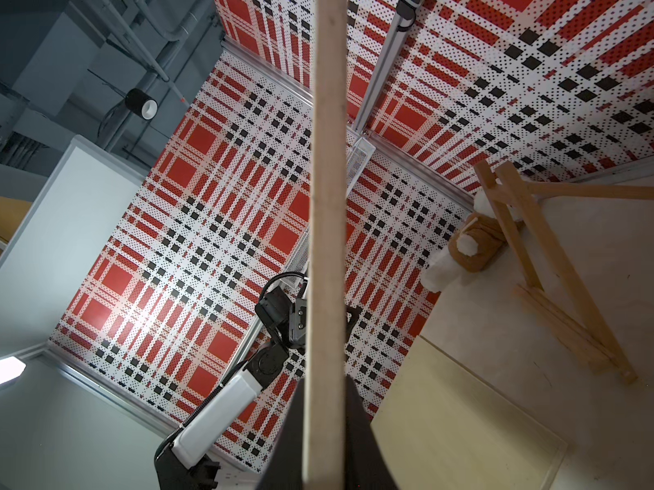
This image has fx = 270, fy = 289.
Relative to the surface at [487, 421], how far back does the surface at [271, 201] sit? Tell me briefly.
by 38.1 centimeters
Check if the surface at [249, 34] is closer to camera than the surface at [618, 214].
no
Depth estimate for the surface at [603, 213], please. Tell me briefly.
The camera is 47.6 centimeters from the surface at [603, 213].
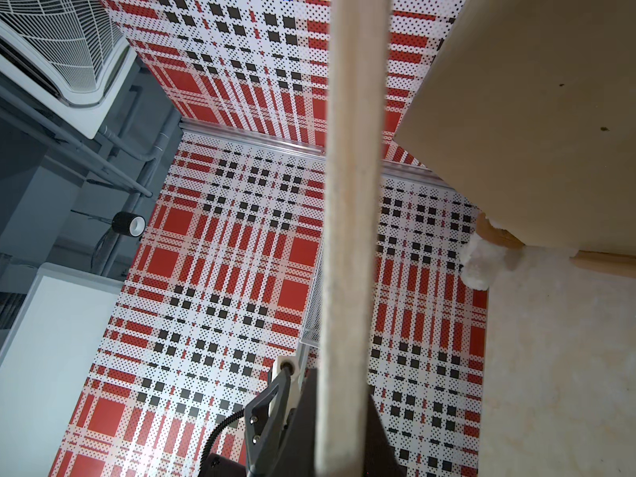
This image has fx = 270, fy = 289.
Check if the surface at [210, 345] is closer to camera than the surface at [534, 343].
no
Depth estimate for the surface at [282, 33], please. Tell me briefly.
The camera is 48.9 centimeters from the surface at [282, 33].
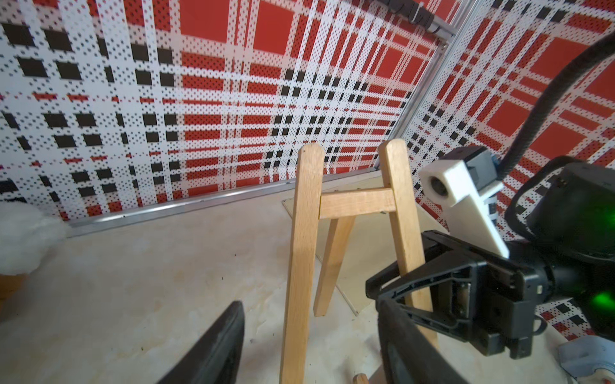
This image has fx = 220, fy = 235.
Check if the surface at [137, 204] is closer to camera than the surface at [62, 283].
no
Depth estimate for the surface at [457, 143], please. Tell me briefly.
The camera is 69.3 centimeters from the surface at [457, 143].
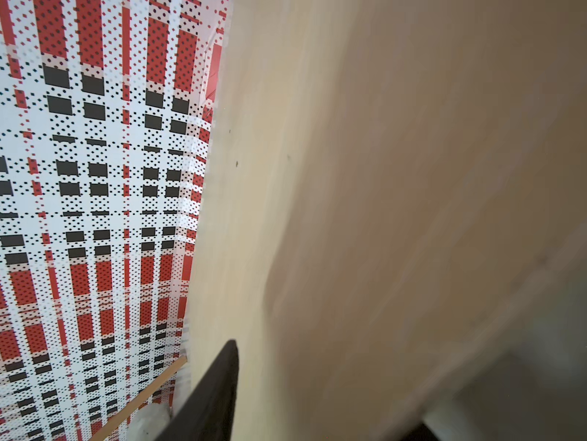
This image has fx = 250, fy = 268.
Check if the surface at [149, 17] is closer to camera than the surface at [145, 350].
yes
Depth estimate for the surface at [146, 92], please. Tell me briefly.
The camera is 33.7 centimeters from the surface at [146, 92].
